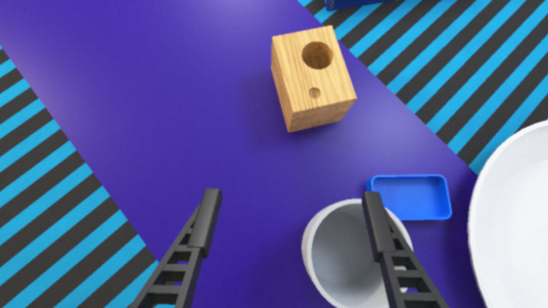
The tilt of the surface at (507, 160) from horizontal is 33°.
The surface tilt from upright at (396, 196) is 90°.
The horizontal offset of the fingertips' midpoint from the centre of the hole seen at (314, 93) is 8.9 centimeters.
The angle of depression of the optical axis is 78°.
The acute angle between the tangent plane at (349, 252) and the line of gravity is 90°.
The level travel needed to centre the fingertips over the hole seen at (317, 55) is 12.2 centimeters.
